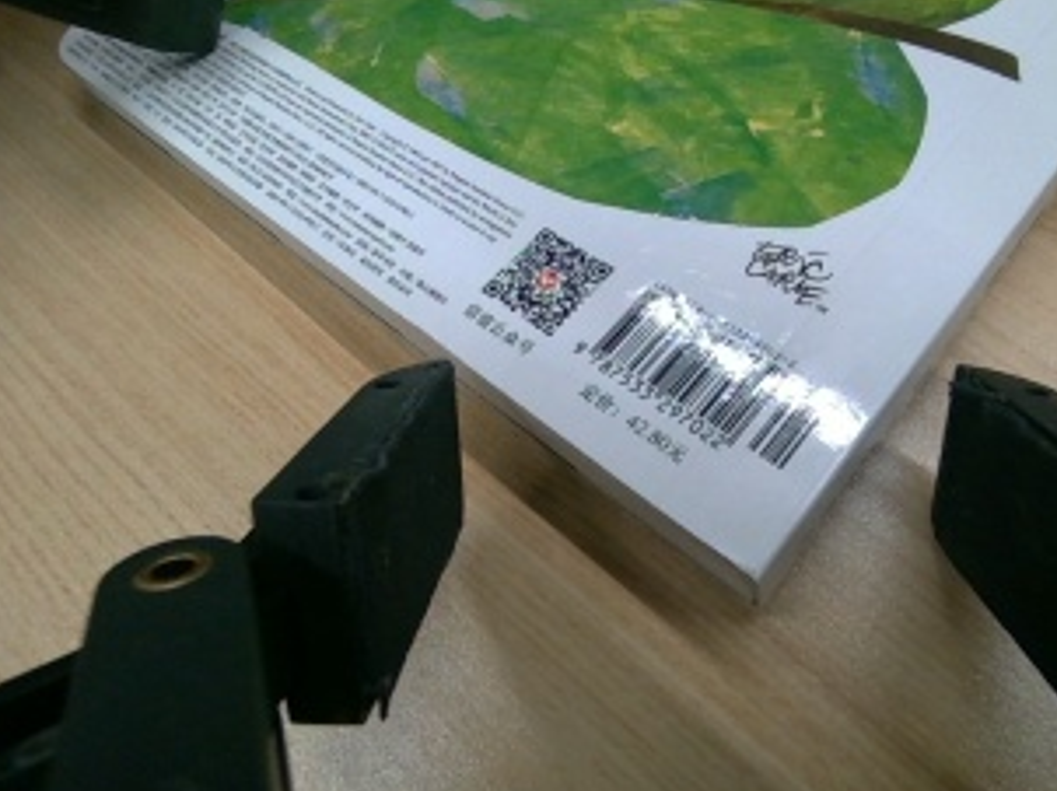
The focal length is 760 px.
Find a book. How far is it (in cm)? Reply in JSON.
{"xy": [670, 187], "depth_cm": 10.5}
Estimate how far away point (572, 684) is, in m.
0.099
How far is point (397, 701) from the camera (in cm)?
10.0
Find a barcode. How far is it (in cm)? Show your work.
Location: (701, 362)
Edge pixels: (624, 314), (807, 436)
Apparent span = sqrt((807 - 624)**2 + (436 - 314)**2) = 220 px
Real span ~ 2.7 cm
Depth = focal length * real span / apparent span = 760 * 2.7 / 220 = 9.3 cm
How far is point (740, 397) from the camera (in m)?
0.090
